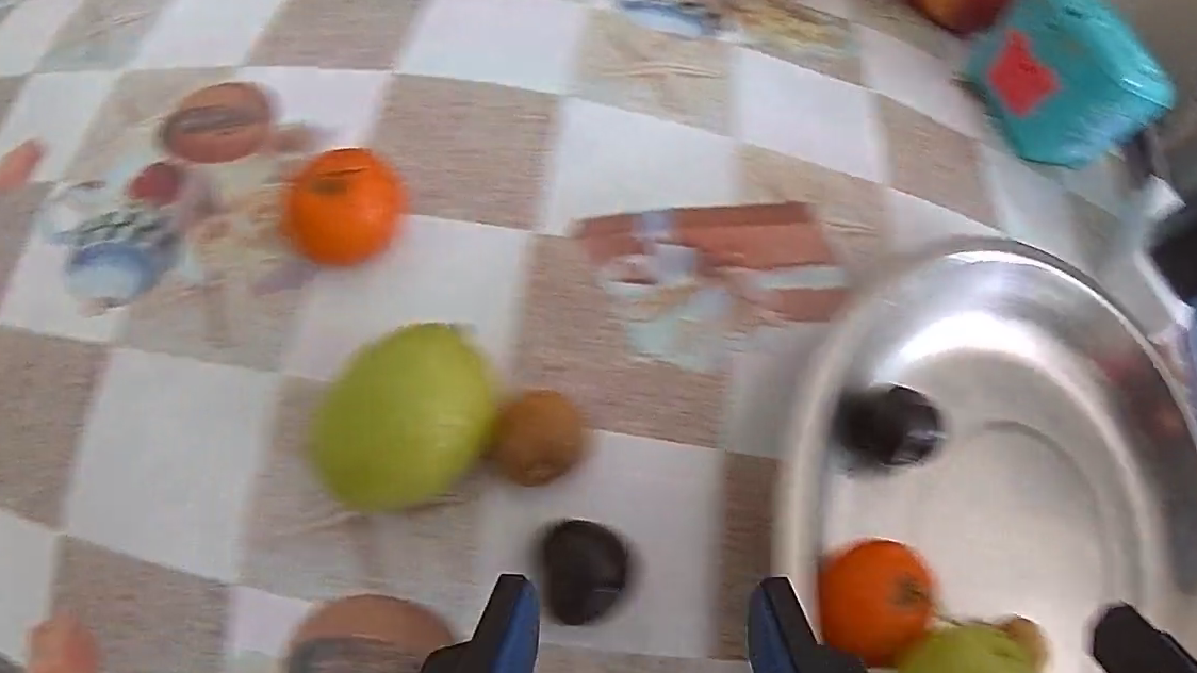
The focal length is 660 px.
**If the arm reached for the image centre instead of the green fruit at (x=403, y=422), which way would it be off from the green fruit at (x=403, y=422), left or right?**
right

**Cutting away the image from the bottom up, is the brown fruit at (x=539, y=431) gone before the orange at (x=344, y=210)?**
yes

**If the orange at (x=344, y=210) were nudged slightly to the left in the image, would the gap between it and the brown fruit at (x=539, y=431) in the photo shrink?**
no

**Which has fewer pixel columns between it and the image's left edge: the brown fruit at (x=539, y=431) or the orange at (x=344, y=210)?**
the orange

